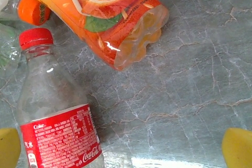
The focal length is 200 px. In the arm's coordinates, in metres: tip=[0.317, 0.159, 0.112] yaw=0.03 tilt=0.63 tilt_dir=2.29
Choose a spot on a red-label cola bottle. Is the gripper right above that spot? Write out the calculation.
Red-label cola bottle: pixel (58, 141)
Going straight down, the gripper lands at: (165, 102)
Offset right in the picture ≈ -0.071 m
Offset up in the picture ≈ -0.026 m
Picture right, in the arm's axes = (cos(yaw), sin(yaw)) = (cos(0.03), sin(0.03)) = (1.000, 0.030)
Picture up, in the arm's axes = (-sin(yaw), cos(yaw)) = (-0.030, 1.000)
Move = offset right · picture right + offset up · picture up = -0.071 · (1.000, 0.030) + (-0.026) · (-0.030, 1.000) = (-0.070, -0.028) m
Target = tip + move = (0.317, 0.159) + (-0.070, -0.028) = (0.247, 0.131) m
Length of the move = √((-0.070)² + (-0.028)²) = 0.075 m
Lined up (within 0.02 m)? 0.075 ≥ 0.02, so no
